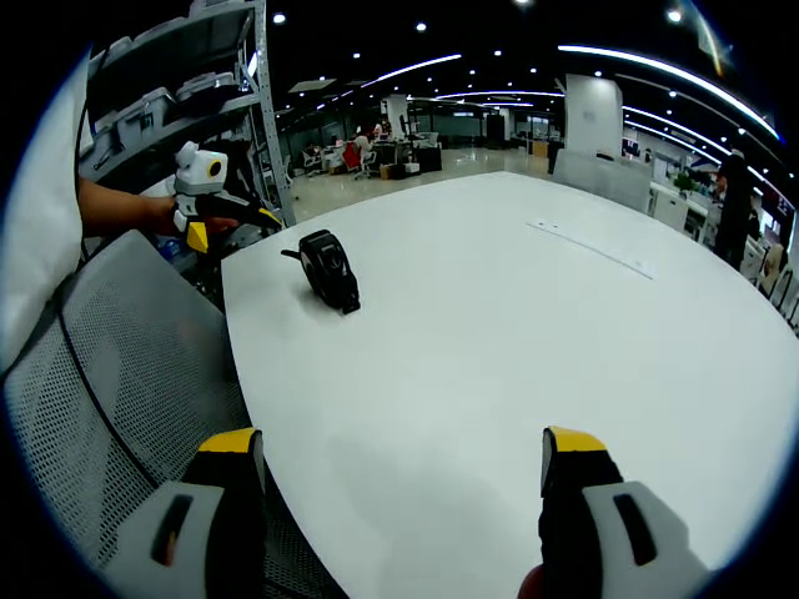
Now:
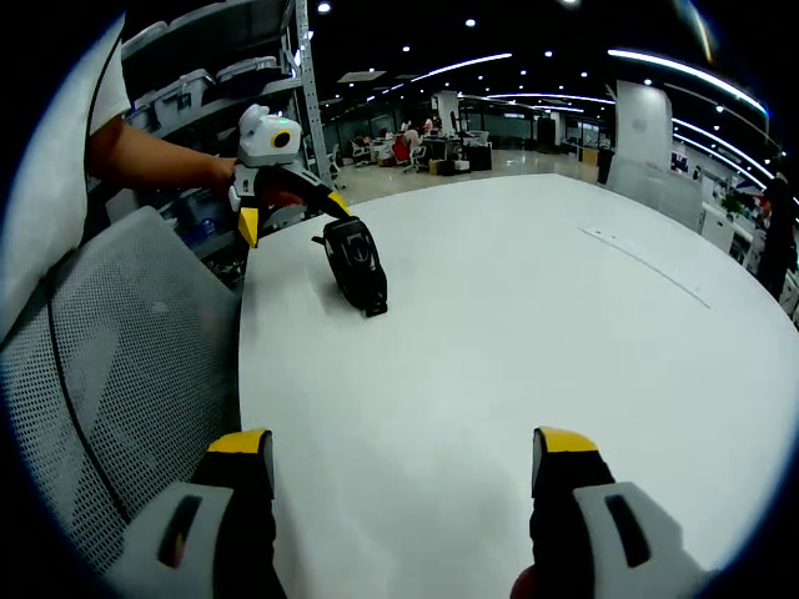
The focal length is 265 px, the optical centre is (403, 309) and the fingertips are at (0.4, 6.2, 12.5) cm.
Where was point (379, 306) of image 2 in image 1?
[353, 304]
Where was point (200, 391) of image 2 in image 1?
[201, 398]
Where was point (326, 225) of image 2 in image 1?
[301, 239]
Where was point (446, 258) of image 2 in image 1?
[406, 260]
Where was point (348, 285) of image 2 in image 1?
[325, 289]
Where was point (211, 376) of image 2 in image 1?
[209, 384]
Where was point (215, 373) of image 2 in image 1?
[213, 381]
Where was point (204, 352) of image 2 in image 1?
[199, 362]
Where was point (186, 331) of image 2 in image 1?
[181, 343]
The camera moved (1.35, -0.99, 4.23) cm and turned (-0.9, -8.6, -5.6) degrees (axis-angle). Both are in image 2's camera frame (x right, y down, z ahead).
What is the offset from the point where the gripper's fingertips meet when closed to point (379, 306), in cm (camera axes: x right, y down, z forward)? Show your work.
Same point in image 1: (353, 304)
Lens distortion: small
With the camera's turn undone = (353, 304) rotated by (0.9, 8.6, 5.6) degrees = (394, 297)
Disparity in x = 394 − 379 = 15 px
Pixels from centre = 394 − 403 = -9 px
Depth = (focal length × move right − pixels from centre × move ahead) ÷ disparity = (265 × 1.35 − (-9) × 4.23) ÷ 15 = (357.75 − (-38.07)) ÷ 15 = 395.82 ÷ 15 = 26.4 cm
Right of the camera = (x − centre x) × depth ÷ focal length = (379 − 403) × 26.4 ÷ 265 = -2.4 cm
Down from the camera = (y − centre y) × depth ÷ focal length = (306 − 309) × 26.4 ÷ 265 = -0.3 cm
From the fingertips = (right, down, depth) − fingertips = (-2.4, -0.3, 26.4) − (0.4, 6.2, 12.5) = (-2.8, -6.5, 13.9) cm
Between the fingers? no
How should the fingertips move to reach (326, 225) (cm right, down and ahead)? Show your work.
Same point in image 1: (301, 239)
Lens distortion: too large to triangulate
Depth by eye ≈ 26.5 cm
Right of the camera ≈ -8.3 cm
Down from the camera ≈ -9.0 cm
From the fingertips = (right, down, depth) − fingertips = (-8.3, -9.0, 26.5) − (0.4, 6.2, 12.5) = (-8.7, -15.2, 14.0) cm
Between the fingers? no
